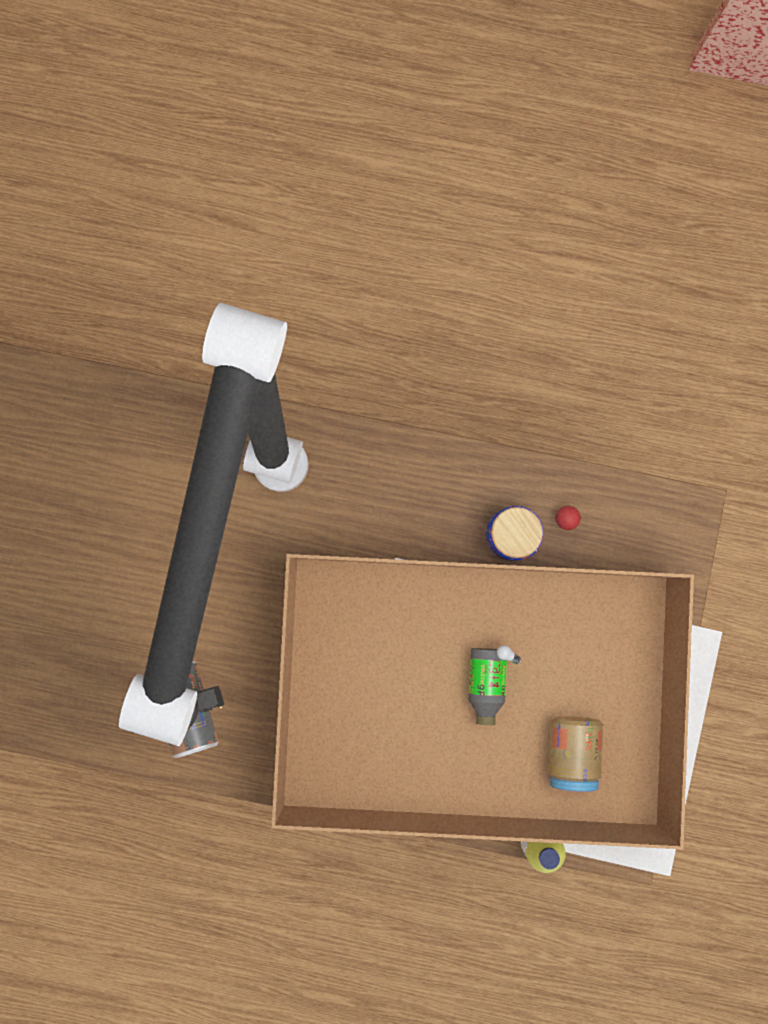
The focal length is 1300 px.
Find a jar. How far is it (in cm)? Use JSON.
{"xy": [575, 753], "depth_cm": 198.7}
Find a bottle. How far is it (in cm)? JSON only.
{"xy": [487, 684], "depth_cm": 201.6}
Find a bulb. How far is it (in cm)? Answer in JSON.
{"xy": [508, 654], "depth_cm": 200.4}
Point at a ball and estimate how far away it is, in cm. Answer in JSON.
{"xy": [568, 517], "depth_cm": 205.2}
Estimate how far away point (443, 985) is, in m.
2.892
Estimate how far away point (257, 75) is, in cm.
300.1
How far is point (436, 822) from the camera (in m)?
1.985
